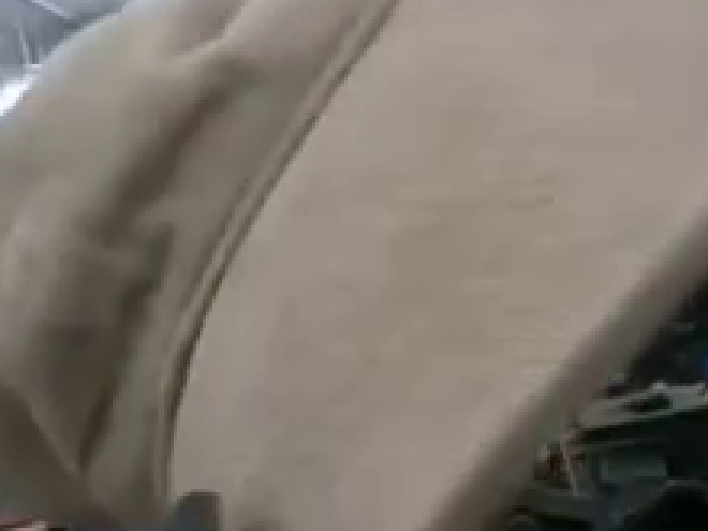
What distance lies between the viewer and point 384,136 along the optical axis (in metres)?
0.103

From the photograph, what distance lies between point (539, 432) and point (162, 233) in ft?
0.169

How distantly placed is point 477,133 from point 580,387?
25 mm

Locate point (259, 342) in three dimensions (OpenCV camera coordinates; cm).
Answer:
(-1.0, 0.8, 10.4)

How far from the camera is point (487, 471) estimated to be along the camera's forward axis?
0.088 meters

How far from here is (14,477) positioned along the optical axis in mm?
135

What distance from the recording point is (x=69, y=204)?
0.122 metres

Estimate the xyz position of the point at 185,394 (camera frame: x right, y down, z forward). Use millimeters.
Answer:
(-19, 14, 112)

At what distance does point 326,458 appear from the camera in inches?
3.73

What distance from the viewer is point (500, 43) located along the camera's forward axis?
101 millimetres

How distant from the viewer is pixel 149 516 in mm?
118

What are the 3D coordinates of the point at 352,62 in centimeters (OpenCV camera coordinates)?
(-0.1, -2.0, 10.7)

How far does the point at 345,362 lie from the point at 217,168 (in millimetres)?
31

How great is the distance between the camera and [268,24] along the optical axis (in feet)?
0.373

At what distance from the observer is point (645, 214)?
0.300 feet

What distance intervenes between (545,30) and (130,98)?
0.048 m
